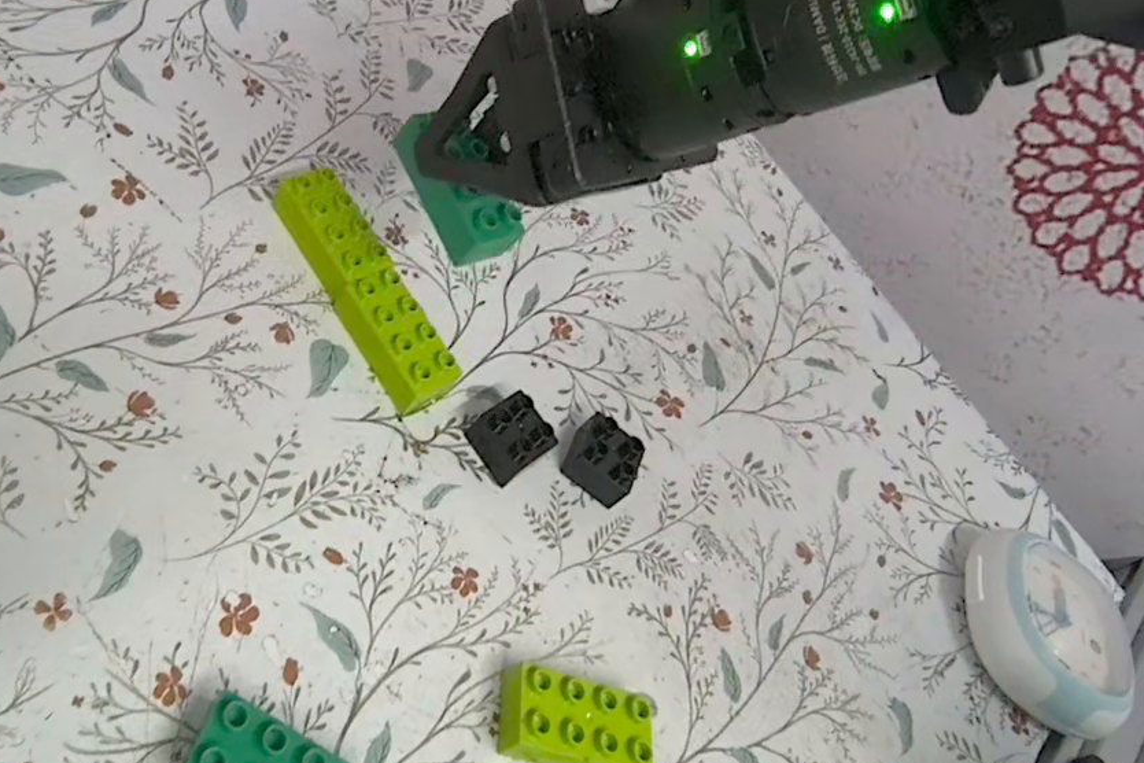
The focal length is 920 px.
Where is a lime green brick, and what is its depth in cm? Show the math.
Location: (575, 725)
Opposite edges: (500, 705), (654, 748)
Apparent span = √((654 - 500)² + (748 - 705)²) = 160 px
True span ≈ 6.8 cm
Distance = focal length · true span / apparent span = 920 · 6.8 / 160 = 39.1 cm
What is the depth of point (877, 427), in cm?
59.7
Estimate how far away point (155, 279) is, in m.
0.426
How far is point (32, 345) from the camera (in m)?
0.387
